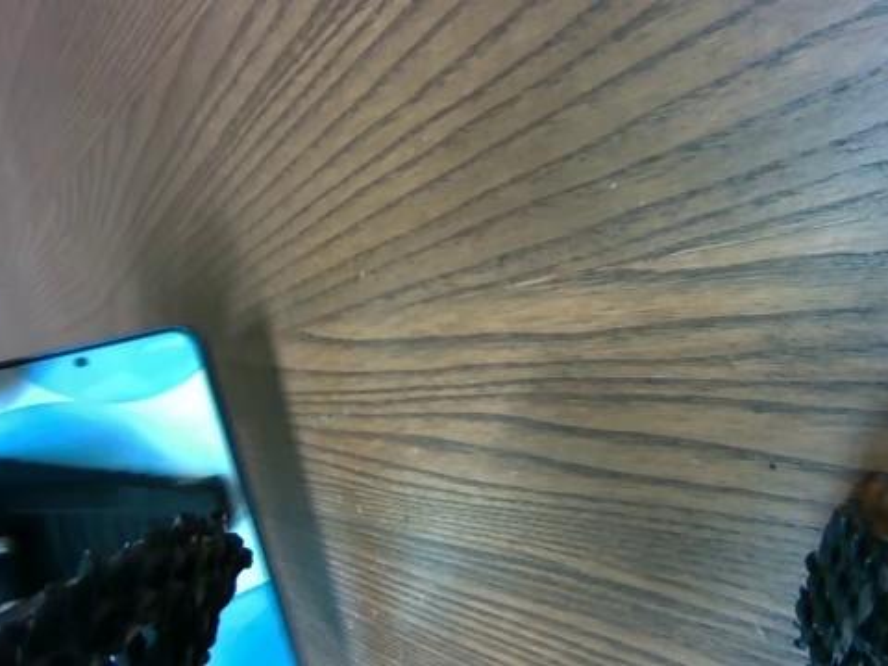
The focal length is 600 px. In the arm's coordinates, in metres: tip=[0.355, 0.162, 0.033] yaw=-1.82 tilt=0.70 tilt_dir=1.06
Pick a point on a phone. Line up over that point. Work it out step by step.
Phone: at (108, 406)
Spot straight below the gripper: (658, 453)
Error right in the picture ≈ -0.176 m
Error up in the picture ≈ -0.019 m (measured parallel to the ground, though from here the point appears above the landing spot)
Picture right, in the arm's axes = (cos(yaw), sin(yaw)) = (cos(-1.82), sin(-1.82)) = (-0.247, -0.969)
Picture up, in the arm's axes = (-sin(yaw), cos(yaw)) = (0.969, -0.247)
Move = error right × picture right + error up × picture up = -0.176 × (-0.247, -0.969) + (-0.019) × (0.969, -0.247) = (0.025, 0.175) m
Goal = tip + move = (0.355, 0.162) + (0.025, 0.175) = (0.380, 0.337) m
Length of the move = √(0.025² + 0.175²) = 0.177 m
Lined up before moving (within 0.02 m)? 0.177 ≥ 0.02, so no
